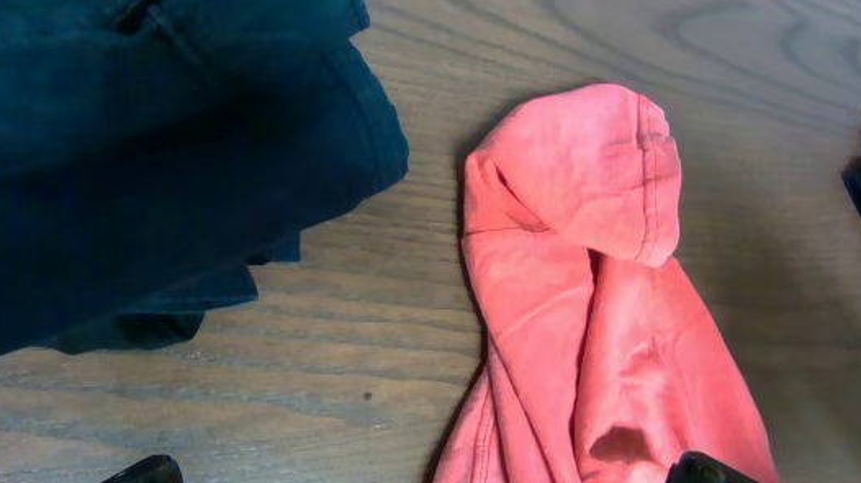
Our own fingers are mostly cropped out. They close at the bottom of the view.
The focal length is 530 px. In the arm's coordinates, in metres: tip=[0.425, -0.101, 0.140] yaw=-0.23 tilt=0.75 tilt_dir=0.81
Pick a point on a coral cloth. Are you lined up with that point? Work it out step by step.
Coral cloth: at (611, 390)
Going straight down, the gripper lands at: (276, 426)
Gap right in the picture: about 0.161 m
Gap up in the picture: about 0.016 m
Picture right, in the arm's axes = (cos(yaw), sin(yaw)) = (cos(-0.23), sin(-0.23)) = (0.974, -0.228)
Picture up, in the arm's axes = (-sin(yaw), cos(yaw)) = (0.228, 0.974)
Move = gap right * picture right + gap up * picture up = 0.161 * (0.974, -0.228) + 0.016 * (0.228, 0.974) = (0.160, -0.021) m
Target = tip + move = (0.425, -0.101) + (0.160, -0.021) = (0.585, -0.122) m
Distance to move = sqrt(0.160^2 + (-0.021)^2) = 0.161 m
Lined up (within 0.02 m)? 0.161 >= 0.02, so no
